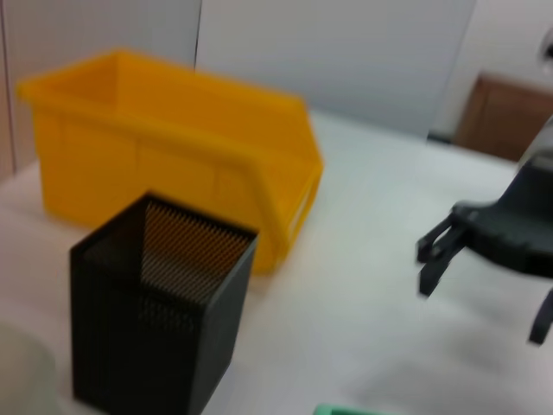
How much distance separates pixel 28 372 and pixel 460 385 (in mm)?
282

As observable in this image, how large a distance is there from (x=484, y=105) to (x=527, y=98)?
0.797 feet

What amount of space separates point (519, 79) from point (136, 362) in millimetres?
2848

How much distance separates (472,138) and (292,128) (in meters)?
2.277

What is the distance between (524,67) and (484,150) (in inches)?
19.80

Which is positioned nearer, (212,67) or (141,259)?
(141,259)

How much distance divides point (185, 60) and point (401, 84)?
0.346 metres

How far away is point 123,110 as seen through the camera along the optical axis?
1.693 ft

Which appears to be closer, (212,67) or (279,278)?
(279,278)

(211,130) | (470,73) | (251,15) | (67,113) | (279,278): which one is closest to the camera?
(67,113)

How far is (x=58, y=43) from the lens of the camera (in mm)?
508

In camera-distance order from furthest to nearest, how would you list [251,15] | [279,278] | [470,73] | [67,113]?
[470,73]
[251,15]
[279,278]
[67,113]

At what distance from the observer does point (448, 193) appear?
2.093 ft

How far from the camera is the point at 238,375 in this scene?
0.346m

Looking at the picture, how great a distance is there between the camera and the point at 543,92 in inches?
104.46

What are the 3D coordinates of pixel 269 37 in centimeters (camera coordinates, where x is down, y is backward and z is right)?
(-27.1, -83.2, -0.3)

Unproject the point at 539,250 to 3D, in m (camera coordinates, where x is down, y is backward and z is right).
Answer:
(0.022, -0.284, 0.144)

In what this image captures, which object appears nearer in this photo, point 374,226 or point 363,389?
point 363,389

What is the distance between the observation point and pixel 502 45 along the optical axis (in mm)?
2611

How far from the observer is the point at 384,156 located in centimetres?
70.1

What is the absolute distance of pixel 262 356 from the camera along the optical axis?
363 millimetres

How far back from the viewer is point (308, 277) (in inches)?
17.75

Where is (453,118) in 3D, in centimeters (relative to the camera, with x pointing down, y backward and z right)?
(-48.6, -282.8, 97.2)
